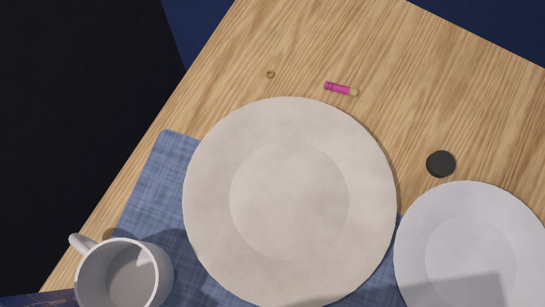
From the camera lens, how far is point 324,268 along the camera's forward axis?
0.484 meters

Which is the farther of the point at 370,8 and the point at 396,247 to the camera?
the point at 370,8

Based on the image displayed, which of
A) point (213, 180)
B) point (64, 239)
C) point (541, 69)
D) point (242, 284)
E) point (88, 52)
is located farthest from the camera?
point (64, 239)

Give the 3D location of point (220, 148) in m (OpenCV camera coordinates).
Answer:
(-0.064, -0.006, 0.513)

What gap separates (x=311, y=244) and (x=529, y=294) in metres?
0.261

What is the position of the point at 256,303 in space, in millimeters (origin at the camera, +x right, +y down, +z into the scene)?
(-18, 167, 462)

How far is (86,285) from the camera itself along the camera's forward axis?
42.3 centimetres

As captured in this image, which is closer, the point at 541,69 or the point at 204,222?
the point at 204,222

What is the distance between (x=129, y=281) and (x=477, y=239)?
41.9 cm

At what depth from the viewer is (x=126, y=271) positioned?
47.9cm

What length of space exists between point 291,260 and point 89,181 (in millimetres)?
857

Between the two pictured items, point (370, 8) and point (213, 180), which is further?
point (370, 8)

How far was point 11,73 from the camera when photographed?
70.3 centimetres

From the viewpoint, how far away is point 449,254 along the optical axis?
0.500 meters

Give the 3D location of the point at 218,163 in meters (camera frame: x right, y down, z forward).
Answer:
(-0.067, 0.012, 0.510)

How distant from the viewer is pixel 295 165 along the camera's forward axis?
0.520 meters

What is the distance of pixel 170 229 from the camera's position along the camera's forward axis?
1.633 feet

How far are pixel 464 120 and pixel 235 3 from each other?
0.352 meters

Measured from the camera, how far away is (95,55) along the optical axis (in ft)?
2.935

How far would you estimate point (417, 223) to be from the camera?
500 mm

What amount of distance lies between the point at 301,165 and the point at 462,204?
0.670 feet

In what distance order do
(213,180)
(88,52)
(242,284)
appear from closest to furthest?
(242,284), (213,180), (88,52)

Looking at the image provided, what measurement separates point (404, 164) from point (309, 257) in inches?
6.72
